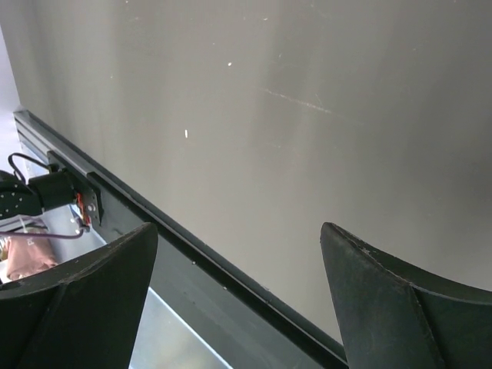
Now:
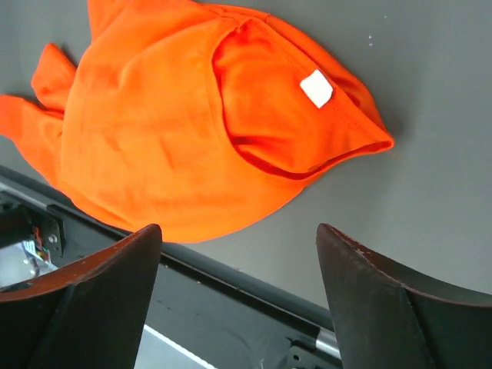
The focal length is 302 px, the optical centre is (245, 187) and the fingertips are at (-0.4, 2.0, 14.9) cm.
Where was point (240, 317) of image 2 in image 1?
[264, 333]
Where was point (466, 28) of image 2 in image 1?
out of view
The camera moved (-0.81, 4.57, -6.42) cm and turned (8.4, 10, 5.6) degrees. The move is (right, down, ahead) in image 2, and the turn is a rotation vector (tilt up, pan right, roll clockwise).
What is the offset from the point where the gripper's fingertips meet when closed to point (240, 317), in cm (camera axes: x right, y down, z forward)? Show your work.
Match in image 1: (264, 333)
Lens distortion: small
Without the rotation = (264, 333) rotated by (-8.4, -10, -5.6) degrees = (228, 392)
Shift in y = 392 - 317 = 75 px
Pixels from centre = 392 - 187 = 205 px
Depth = (focal length * move down - pixels from centre * move ahead) / shift = (302 * 4.57 - 205 * (-6.42)) / 75 = (1380.14 - (-1316.1)) / 75 = 2696.24 / 75 = 35.9 cm
Right of the camera = (x - centre x) * depth / focal length = (240 - 245) * 35.9 / 302 = -0.6 cm
Down from the camera = (y - centre y) * depth / focal length = (317 - 187) * 35.9 / 302 = 15.5 cm
From the fingertips = (right, down, depth) - fingertips = (-0.6, 15.5, 35.9) - (-0.4, 2.0, 14.9) = (-0.2, 13.5, 21.0) cm
Between the fingers? no
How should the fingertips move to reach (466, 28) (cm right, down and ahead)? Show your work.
Match in image 1: out of view, so can't triangulate
Depth ≈ 19.4 cm
Right of the camera = (x - centre x) * depth / focal length = (466 - 245) * 19.4 / 302 = 14.2 cm
Down from the camera = (y - centre y) * depth / focal length = (28 - 187) * 19.4 / 302 = -10.2 cm
From the fingertips = (right, down, depth) - fingertips = (14.2, -10.2, 19.4) - (-0.4, 2.0, 14.9) = (14.6, -12.2, 4.5) cm
Between the fingers? no
